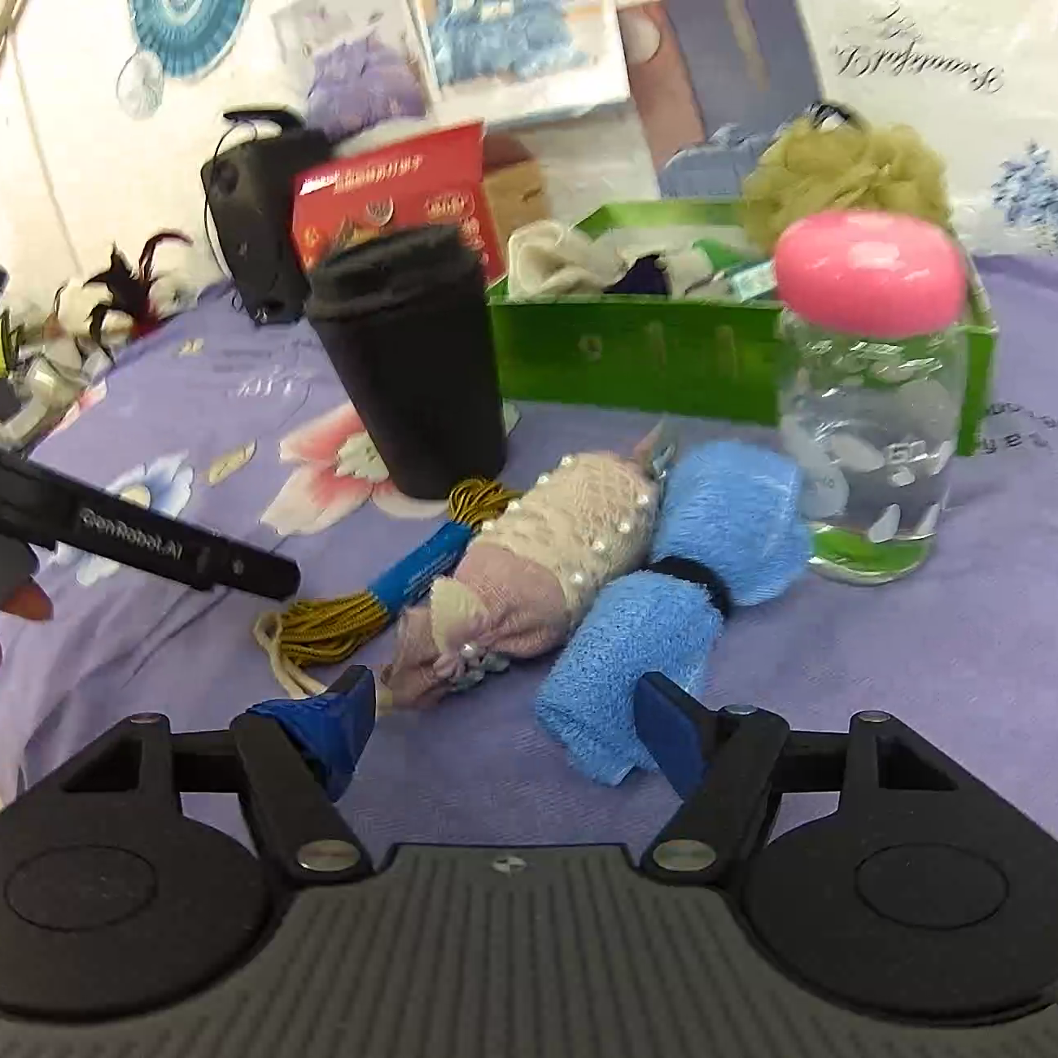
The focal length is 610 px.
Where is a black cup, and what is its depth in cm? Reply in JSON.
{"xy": [398, 306], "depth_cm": 23.1}
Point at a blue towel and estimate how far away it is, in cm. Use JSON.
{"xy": [728, 516], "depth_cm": 18.7}
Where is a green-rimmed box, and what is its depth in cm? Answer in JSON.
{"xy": [611, 351], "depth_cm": 30.5}
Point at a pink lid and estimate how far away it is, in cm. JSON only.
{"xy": [868, 273], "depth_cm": 13.7}
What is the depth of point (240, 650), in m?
0.239
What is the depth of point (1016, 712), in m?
0.136
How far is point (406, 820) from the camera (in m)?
0.168
